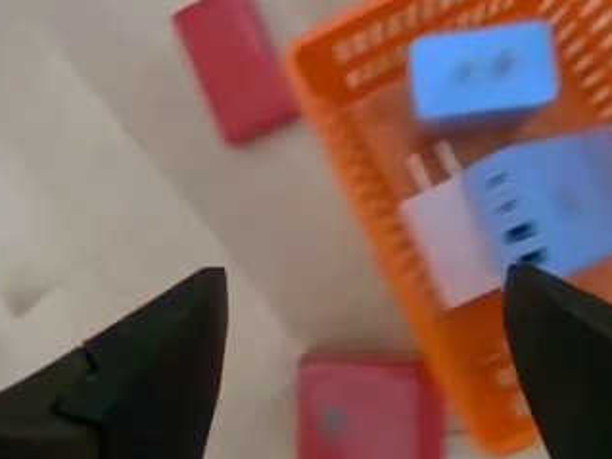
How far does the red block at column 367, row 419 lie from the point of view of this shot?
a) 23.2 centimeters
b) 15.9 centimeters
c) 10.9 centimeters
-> a)
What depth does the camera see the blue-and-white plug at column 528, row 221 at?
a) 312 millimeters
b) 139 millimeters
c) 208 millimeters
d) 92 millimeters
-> c)
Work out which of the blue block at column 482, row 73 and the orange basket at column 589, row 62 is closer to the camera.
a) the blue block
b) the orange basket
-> a)
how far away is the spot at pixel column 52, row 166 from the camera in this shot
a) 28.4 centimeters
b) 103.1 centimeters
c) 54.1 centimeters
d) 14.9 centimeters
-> a)
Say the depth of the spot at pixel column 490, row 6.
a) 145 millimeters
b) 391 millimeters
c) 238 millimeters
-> c)
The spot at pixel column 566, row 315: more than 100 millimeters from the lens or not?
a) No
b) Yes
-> a)
